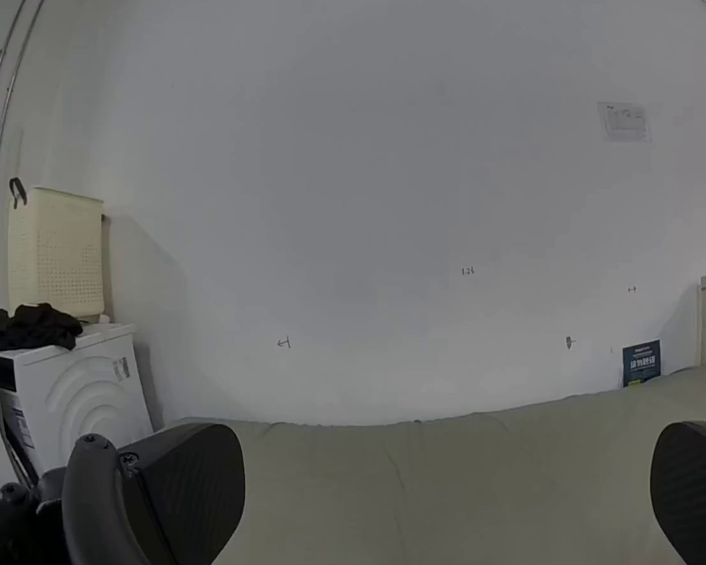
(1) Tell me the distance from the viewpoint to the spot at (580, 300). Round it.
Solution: around 107 cm
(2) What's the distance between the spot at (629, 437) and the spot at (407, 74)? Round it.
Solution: around 135 cm
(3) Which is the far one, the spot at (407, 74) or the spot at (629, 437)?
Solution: the spot at (407, 74)
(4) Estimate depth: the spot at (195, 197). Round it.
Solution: around 131 cm
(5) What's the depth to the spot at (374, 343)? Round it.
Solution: around 120 cm
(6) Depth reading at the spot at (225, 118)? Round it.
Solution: around 127 cm
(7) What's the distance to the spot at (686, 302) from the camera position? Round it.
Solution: around 97 cm
